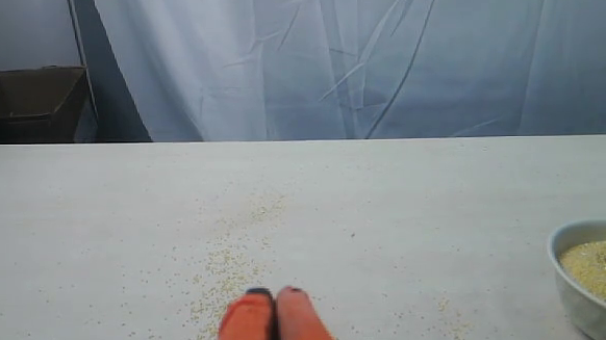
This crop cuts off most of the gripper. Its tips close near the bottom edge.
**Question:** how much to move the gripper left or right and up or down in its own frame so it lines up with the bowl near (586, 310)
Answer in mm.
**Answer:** The gripper should go 215 millimeters right and 132 millimeters down.

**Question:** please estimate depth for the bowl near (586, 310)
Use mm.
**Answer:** Roughly 356 millimeters from the viewpoint.

